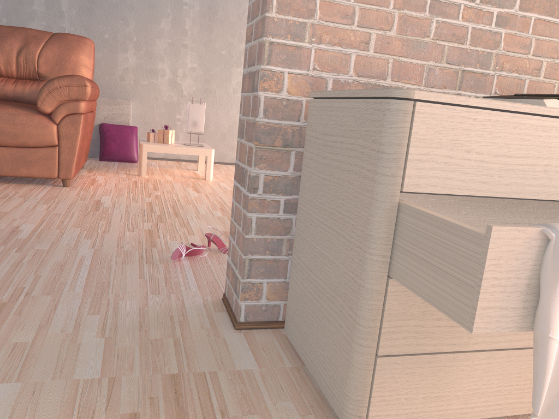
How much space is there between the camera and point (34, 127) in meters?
2.71

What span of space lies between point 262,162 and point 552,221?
0.66m

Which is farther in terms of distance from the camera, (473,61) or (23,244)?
(23,244)

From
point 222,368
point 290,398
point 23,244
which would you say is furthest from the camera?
point 23,244

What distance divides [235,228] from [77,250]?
0.75 m

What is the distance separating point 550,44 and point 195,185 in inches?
97.5

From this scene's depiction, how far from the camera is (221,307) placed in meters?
1.38

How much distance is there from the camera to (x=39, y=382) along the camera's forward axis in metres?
0.94

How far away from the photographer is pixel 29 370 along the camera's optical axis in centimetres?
97

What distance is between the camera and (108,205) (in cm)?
251

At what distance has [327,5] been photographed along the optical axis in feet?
3.73

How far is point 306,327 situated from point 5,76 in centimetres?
315

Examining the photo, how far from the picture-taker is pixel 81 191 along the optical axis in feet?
9.14

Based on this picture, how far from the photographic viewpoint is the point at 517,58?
1.31 m

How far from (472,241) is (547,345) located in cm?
16

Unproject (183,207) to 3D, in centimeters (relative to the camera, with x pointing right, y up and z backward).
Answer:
(-53, 1, -264)

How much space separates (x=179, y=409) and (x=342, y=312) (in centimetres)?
35

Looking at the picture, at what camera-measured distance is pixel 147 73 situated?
447 cm

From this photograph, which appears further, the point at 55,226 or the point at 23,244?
the point at 55,226

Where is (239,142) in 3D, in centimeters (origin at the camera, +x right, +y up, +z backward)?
(-11, 18, -132)

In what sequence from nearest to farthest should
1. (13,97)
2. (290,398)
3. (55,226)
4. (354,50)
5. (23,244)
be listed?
(290,398) → (354,50) → (23,244) → (55,226) → (13,97)

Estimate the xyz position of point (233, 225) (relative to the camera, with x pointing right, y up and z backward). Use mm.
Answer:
(-126, -43, -1343)

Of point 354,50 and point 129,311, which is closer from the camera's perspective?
point 354,50
